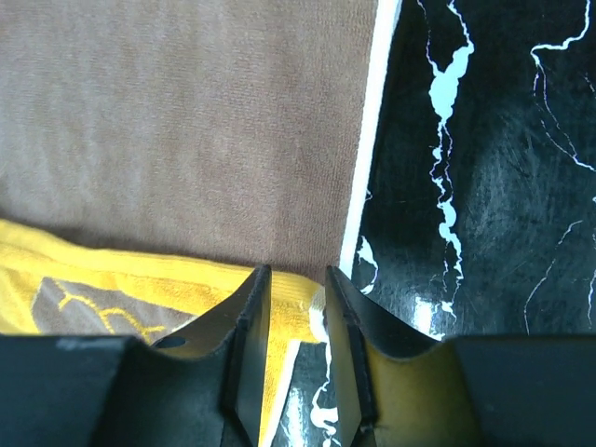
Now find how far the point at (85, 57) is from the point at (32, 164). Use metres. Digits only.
0.077
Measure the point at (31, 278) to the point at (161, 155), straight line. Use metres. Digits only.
0.145
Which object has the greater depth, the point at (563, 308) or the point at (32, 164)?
point at (32, 164)
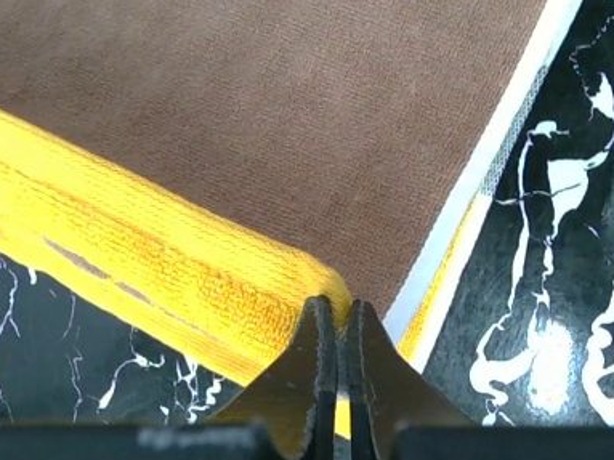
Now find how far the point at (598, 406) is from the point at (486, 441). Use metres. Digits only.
0.215
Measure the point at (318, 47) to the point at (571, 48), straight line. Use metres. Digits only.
0.083
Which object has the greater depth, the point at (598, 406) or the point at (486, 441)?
point at (598, 406)
